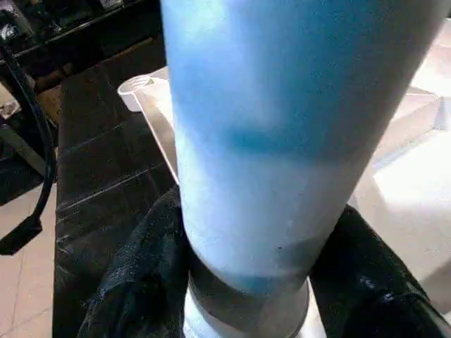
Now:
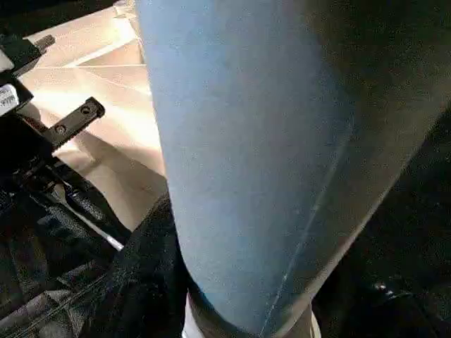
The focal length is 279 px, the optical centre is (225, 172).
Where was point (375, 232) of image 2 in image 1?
out of view
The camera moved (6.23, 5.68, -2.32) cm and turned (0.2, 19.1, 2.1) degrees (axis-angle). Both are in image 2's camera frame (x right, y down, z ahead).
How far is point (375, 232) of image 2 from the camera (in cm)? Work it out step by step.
Match in image 1: out of view, so can't triangulate
Depth by eye ≈ 22.0 cm
